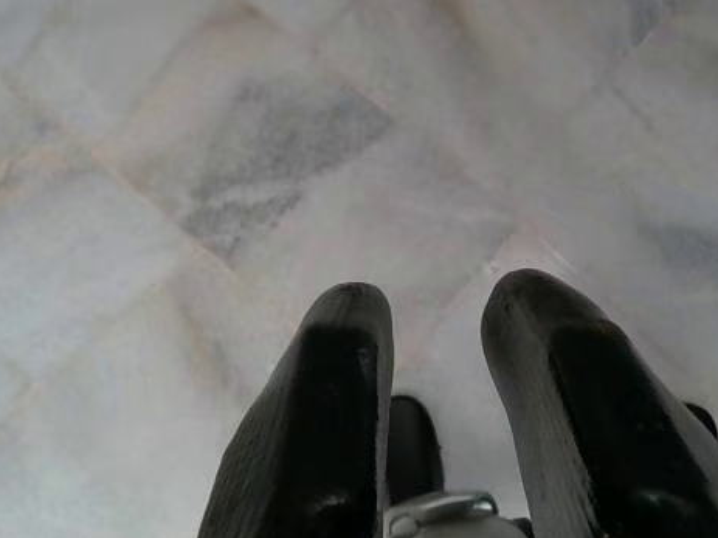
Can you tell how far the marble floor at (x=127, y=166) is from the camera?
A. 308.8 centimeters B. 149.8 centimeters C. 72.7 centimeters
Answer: C. 72.7 centimeters
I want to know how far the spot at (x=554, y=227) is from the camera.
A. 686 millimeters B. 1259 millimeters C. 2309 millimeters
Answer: A. 686 millimeters
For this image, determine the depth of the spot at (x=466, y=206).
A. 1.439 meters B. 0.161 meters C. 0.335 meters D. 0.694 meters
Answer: D. 0.694 meters
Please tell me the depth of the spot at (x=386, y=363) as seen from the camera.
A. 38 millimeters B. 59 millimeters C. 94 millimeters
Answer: C. 94 millimeters
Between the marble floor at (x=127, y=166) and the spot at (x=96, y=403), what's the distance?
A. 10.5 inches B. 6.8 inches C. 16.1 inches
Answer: A. 10.5 inches
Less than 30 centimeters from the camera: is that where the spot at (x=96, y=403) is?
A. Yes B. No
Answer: B. No
